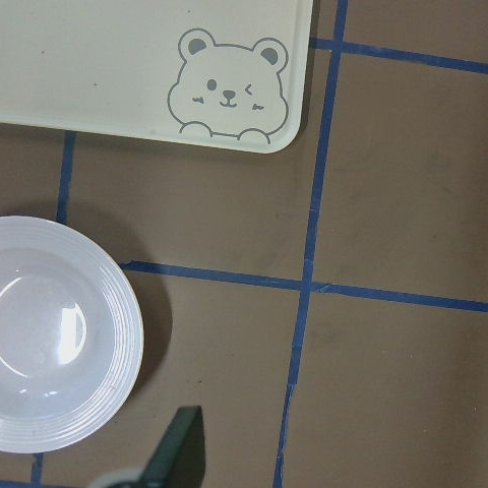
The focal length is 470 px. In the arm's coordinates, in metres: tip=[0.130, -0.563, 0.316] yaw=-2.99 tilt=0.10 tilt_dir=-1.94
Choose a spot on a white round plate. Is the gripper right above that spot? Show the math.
White round plate: pixel (61, 319)
Where the gripper would land: (307, 298)
Error right in the image ≈ -0.244 m
Error up in the image ≈ -0.014 m
Image right, in the arm's axes = (cos(yaw), sin(yaw)) = (cos(-2.99), sin(-2.99)) = (-0.989, -0.151)
Image up, in the arm's axes = (-sin(yaw), cos(yaw)) = (0.151, -0.989)
Move = error right × image right + error up × image up = -0.244 × (-0.989, -0.151) + (-0.014) × (0.151, -0.989) = (0.239, 0.051) m
Goal = tip + move = (0.130, -0.563) + (0.239, 0.051) = (0.369, -0.512) m
Distance to move = √(0.239² + 0.051²) = 0.244 m
Lined up (within 0.02 m)? 0.244 ≥ 0.02, so no
